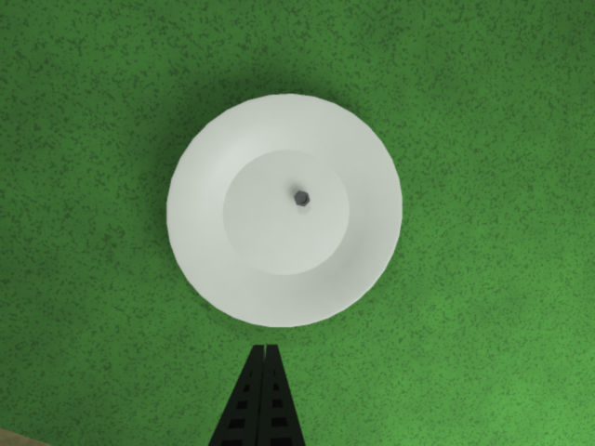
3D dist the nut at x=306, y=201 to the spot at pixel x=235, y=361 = 17.9 centimeters
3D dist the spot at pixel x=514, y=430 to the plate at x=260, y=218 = 42.1 centimeters
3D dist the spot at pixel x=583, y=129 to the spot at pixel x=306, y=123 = 29.5 centimeters
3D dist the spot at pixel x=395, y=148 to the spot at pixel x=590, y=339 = 35.2 centimeters
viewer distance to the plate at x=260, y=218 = 32.3 centimeters
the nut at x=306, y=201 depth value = 32.0 centimeters
